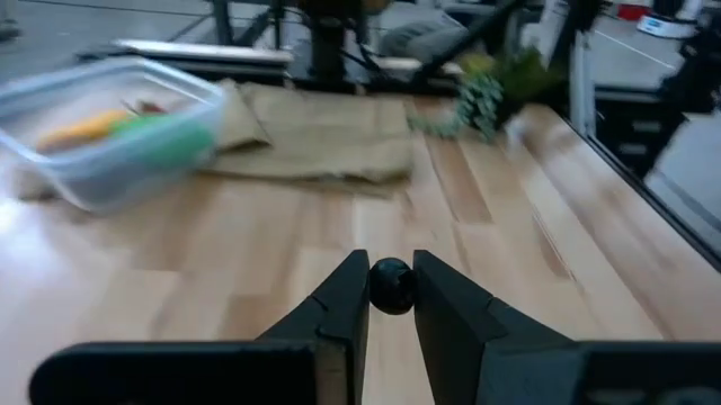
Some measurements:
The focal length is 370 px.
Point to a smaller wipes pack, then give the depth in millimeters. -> This photo doesn't show any smaller wipes pack.
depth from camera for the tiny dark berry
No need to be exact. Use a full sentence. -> The camera sees the tiny dark berry at a depth of 97 mm.
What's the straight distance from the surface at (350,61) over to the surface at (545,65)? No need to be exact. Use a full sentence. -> Going straight from the surface at (350,61) to the surface at (545,65) covers 282 mm.
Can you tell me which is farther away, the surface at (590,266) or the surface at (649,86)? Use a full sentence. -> Of the pair the surface at (590,266) and the surface at (649,86), the one farther out is the surface at (649,86).
